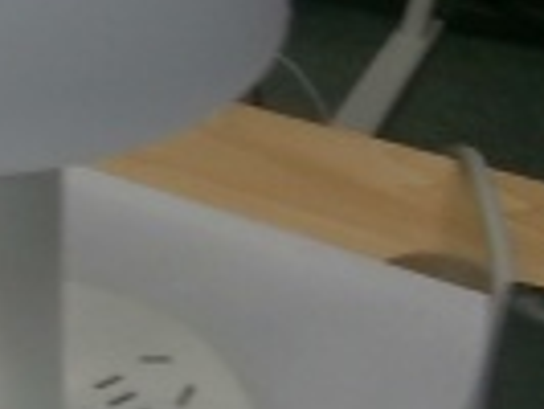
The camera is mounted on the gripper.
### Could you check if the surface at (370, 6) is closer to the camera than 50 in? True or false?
False

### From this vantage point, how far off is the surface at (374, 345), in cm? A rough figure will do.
29 cm.

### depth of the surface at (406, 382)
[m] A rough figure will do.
Estimated at 0.28 m.

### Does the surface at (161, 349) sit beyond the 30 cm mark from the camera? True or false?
False

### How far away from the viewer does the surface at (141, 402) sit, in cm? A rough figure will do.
Close to 22 cm.

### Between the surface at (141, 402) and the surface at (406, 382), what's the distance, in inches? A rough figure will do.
They're about 4 in apart.

